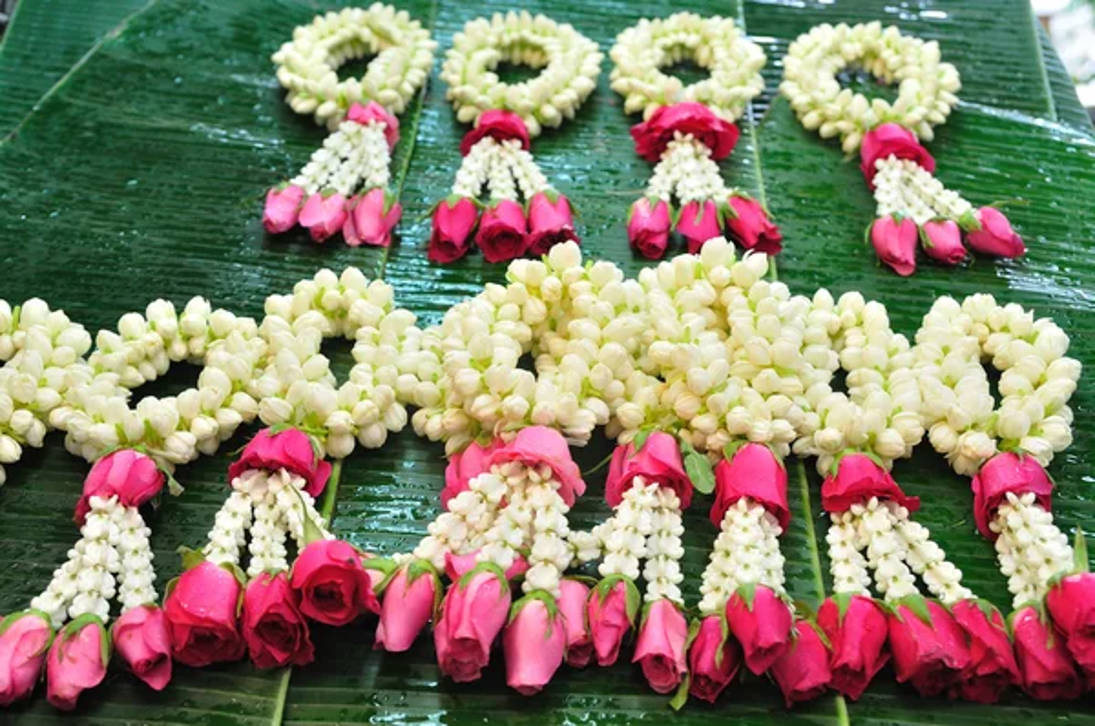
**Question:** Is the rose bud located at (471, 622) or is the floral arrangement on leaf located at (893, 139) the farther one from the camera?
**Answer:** That would be the floral arrangement on leaf.

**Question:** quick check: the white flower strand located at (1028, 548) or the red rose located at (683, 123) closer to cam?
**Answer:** I'd say the white flower strand.

